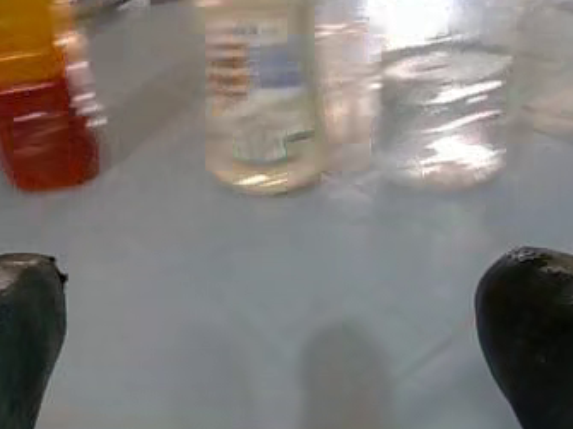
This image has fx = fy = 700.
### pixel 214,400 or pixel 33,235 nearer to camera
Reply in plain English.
Pixel 214,400, it seems.

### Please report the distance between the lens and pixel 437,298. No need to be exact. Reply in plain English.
About 0.24 metres from the camera.

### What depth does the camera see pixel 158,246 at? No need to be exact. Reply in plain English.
Maybe 0.29 metres.

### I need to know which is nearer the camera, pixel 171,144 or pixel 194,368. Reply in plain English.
I'd say pixel 194,368.

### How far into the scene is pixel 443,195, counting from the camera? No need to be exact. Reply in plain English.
Estimated at 0.31 metres.

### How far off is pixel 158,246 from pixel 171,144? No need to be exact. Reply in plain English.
The distance is about 0.12 metres.

